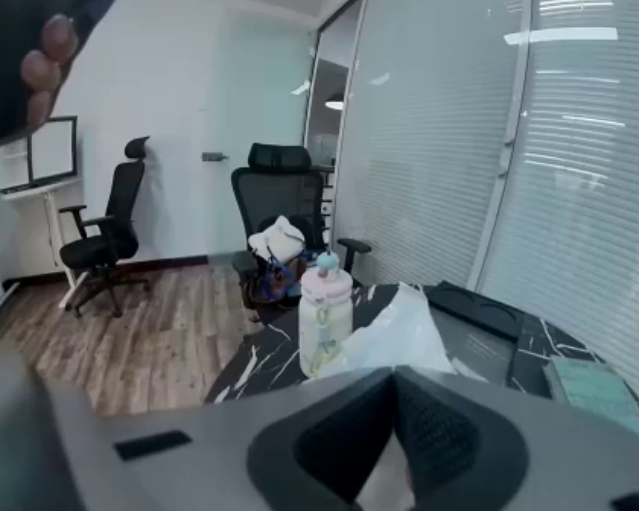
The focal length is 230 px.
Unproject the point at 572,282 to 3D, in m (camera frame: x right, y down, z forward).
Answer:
(0.617, 0.073, 0.345)

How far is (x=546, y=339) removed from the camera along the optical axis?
13.65 inches

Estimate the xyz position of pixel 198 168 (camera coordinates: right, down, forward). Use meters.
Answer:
(-1.095, -0.747, 1.972)

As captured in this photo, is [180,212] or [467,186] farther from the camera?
[180,212]

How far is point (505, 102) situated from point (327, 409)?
2.695 feet

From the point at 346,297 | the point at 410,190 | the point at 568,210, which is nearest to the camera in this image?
the point at 346,297

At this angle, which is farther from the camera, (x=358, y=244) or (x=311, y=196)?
(x=311, y=196)

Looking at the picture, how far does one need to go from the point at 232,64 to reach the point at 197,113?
20.22 inches

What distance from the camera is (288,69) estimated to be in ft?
6.102

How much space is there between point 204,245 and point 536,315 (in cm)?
247.1

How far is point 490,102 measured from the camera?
0.493 meters

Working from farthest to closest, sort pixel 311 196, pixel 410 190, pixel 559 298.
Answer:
1. pixel 311 196
2. pixel 410 190
3. pixel 559 298

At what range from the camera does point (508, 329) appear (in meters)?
0.307

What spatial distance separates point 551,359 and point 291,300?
892 mm

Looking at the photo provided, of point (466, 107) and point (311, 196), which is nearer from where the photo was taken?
point (466, 107)

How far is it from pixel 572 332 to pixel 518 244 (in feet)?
0.976

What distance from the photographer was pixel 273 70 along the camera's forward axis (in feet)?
5.999

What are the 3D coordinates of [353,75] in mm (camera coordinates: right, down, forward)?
(143, -1105, 1193)

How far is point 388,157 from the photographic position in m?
0.983

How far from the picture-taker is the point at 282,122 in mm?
2060

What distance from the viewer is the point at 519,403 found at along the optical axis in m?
0.047

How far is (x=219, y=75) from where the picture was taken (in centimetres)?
172.3

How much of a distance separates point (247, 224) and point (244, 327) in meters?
0.703
